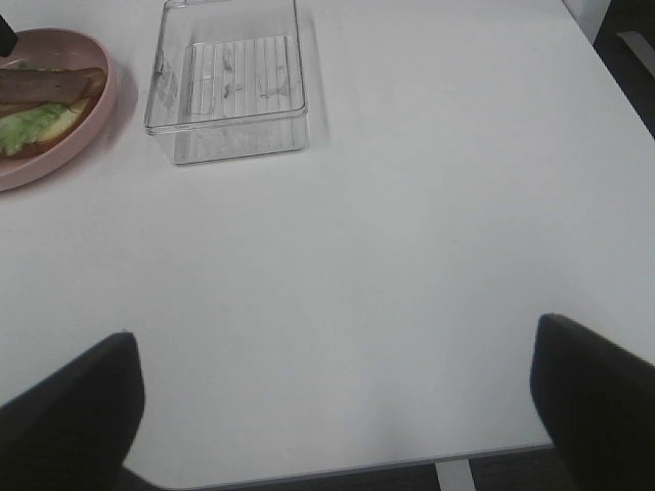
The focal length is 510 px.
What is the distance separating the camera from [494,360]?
32.7 centimetres

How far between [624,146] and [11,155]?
512mm

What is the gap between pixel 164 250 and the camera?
1.302 ft

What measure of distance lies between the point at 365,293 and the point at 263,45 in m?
0.308

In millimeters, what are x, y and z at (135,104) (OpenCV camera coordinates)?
(-186, -118, 499)

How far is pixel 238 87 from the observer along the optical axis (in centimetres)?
50.1

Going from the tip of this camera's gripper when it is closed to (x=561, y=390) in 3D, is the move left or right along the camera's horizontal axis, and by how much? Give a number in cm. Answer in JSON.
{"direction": "right", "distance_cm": 4.8}

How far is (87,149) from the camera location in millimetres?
467

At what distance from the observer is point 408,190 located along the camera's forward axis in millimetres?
410

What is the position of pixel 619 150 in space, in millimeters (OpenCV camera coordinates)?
(235, -61, 416)

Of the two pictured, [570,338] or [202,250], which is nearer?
[570,338]

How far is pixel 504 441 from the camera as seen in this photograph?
0.300 meters

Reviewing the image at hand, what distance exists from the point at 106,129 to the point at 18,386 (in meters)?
0.240

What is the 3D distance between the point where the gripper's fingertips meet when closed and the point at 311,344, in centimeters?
22.8

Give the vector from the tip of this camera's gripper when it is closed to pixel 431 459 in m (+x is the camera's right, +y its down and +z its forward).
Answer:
(0.059, 0.103, 0.177)

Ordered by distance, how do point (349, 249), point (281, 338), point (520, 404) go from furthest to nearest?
point (349, 249)
point (281, 338)
point (520, 404)

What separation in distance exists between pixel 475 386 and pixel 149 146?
33.7cm

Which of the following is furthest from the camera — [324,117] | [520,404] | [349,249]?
[324,117]

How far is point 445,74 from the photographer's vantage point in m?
0.487

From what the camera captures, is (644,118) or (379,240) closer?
(379,240)

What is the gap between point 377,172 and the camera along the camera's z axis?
424mm

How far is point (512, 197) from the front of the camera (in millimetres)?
398

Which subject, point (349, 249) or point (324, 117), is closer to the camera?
point (349, 249)

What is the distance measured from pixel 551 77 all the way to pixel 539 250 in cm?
19.1

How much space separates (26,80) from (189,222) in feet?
0.744

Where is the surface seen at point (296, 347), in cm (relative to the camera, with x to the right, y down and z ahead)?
(-2.1, 8.1, 34.3)

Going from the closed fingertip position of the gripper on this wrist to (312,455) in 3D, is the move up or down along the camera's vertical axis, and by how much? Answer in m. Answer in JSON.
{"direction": "down", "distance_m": 0.104}
